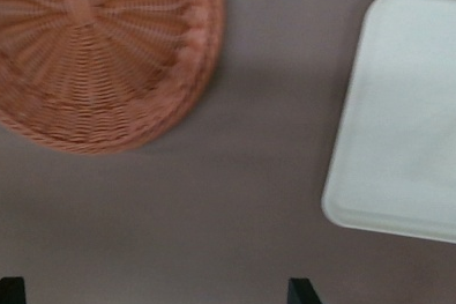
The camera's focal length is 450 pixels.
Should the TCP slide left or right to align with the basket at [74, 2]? Easy: left.
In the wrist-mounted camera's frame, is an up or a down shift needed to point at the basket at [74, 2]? Up, in its own frame.
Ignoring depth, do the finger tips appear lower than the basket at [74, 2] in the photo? Yes.
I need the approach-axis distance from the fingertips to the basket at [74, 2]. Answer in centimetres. 33.3 centimetres in the pointing direction.
